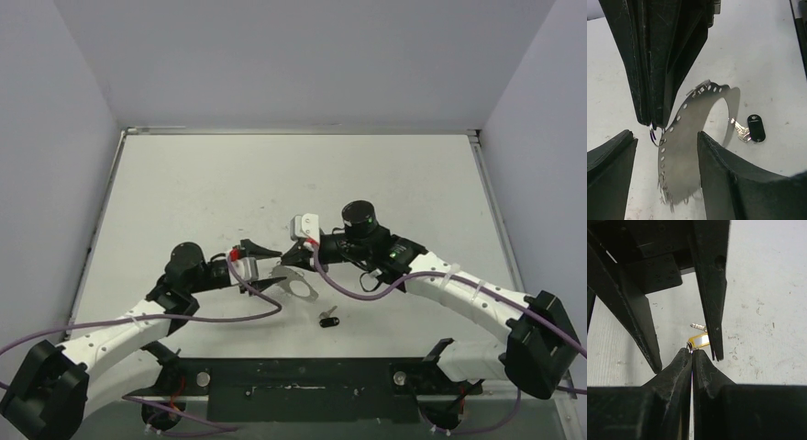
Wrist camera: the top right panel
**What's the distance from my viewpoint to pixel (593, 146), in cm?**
Approximately 37.2 cm.

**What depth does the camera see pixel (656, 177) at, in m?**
Around 0.309 m.

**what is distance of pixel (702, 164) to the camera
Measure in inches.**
It's roughly 4.8 in from the lens.

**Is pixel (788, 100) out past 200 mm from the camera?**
Yes

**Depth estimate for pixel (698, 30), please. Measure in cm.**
About 13.8 cm from the camera.

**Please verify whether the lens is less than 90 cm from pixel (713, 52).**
Yes

